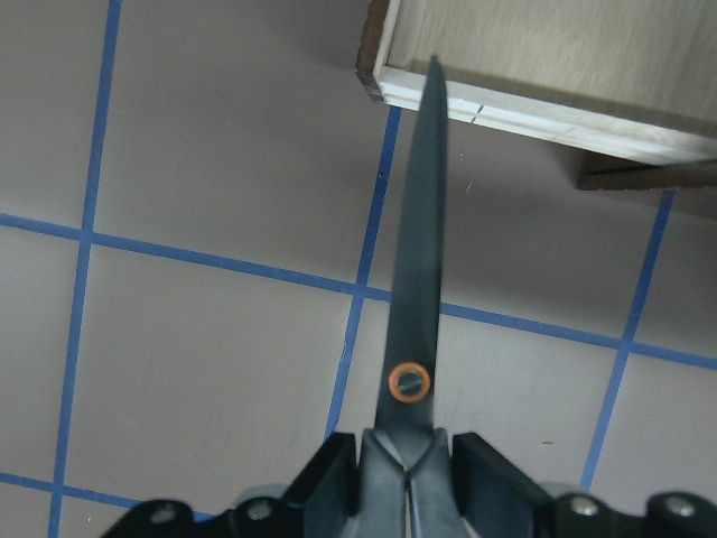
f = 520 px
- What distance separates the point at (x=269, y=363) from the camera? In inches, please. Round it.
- It's about 18 inches away.
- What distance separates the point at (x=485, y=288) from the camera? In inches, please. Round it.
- It's about 18 inches away.
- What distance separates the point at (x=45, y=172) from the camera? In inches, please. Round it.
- It's about 17 inches away.
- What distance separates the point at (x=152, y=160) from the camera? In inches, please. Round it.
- It's about 17 inches away.
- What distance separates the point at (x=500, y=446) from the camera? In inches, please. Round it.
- It's about 19 inches away.
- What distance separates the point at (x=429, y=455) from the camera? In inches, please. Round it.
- It's about 5 inches away.
